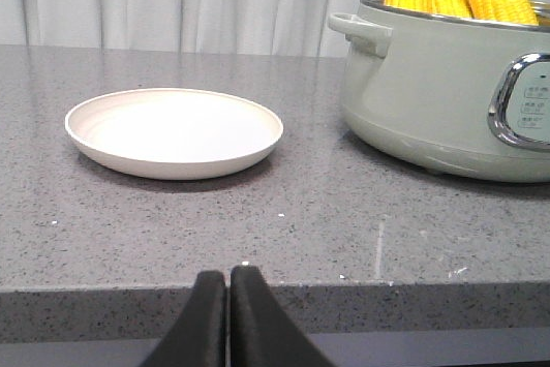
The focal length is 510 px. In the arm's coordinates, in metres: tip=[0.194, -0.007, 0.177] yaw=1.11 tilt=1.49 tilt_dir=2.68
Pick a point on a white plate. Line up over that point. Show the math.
White plate: pixel (164, 133)
Going straight down, the gripper lands: below the image
Gap right in the image ≈ -0.048 m
Gap up in the image ≈ 0.368 m
Image right, in the arm's axes = (cos(yaw), sin(yaw)) = (cos(1.11), sin(1.11)) = (0.445, 0.896)
Image up, in the arm's axes = (-sin(yaw), cos(yaw)) = (-0.896, 0.445)
Move = gap right × image right + gap up × image up = -0.048 × (0.445, 0.896) + 0.368 × (-0.896, 0.445) = (-0.351, 0.121) m
Target = tip + move = (0.194, -0.007) + (-0.351, 0.121) = (-0.157, 0.114) m
Length of the move = √((-0.351)² + 0.121²) = 0.371 m
Lined up before the move (within 0.02 m)? 0.371 ≥ 0.02, so no
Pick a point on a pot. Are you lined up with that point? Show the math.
Pot: pixel (458, 96)
Going straight down, the gripper lands: below the image
Gap right in the image ≈ 0.186 m
Gap up in the image ≈ 0.288 m
Image right, in the arm's axes = (cos(yaw), sin(yaw)) = (cos(1.11), sin(1.11)) = (0.445, 0.896)
Image up, in the arm's axes = (-sin(yaw), cos(yaw)) = (-0.896, 0.445)
Move = gap right × image right + gap up × image up = 0.186 × (0.445, 0.896) + 0.288 × (-0.896, 0.445) = (-0.175, 0.295) m
Target = tip + move = (0.194, -0.007) + (-0.175, 0.295) = (0.019, 0.288) m
Length of the move = √((-0.175)² + 0.295²) = 0.343 m
Lined up (within 0.02 m)? 0.343 ≥ 0.02, so no
